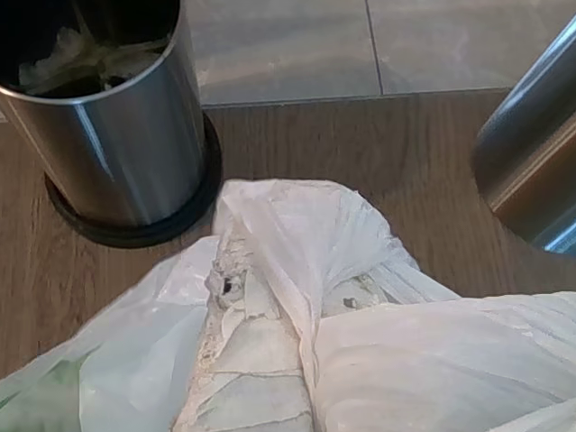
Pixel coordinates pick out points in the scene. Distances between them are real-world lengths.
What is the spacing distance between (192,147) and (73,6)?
0.186m

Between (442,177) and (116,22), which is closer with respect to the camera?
(116,22)

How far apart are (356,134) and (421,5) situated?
244 mm

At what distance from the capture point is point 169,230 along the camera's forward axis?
70.9 centimetres

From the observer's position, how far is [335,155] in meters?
0.787

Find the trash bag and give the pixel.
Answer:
(473, 392)

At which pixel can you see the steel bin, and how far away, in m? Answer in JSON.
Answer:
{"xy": [96, 111], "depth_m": 0.466}

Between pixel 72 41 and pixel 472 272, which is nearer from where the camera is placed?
pixel 72 41

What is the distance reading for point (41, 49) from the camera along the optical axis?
1.962ft

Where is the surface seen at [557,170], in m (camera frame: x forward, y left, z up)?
(0.665, -0.293, 0.048)

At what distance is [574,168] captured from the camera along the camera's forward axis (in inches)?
25.39

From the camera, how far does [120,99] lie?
46.7 cm

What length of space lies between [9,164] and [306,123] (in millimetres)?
401

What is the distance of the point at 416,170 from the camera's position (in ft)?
2.581

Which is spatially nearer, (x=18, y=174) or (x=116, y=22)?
(x=116, y=22)

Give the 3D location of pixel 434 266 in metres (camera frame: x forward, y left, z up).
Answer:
(0.735, -0.179, -0.064)

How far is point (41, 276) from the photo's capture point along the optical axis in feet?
2.284

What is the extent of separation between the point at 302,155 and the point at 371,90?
14.3cm

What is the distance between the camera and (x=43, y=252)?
0.708 metres
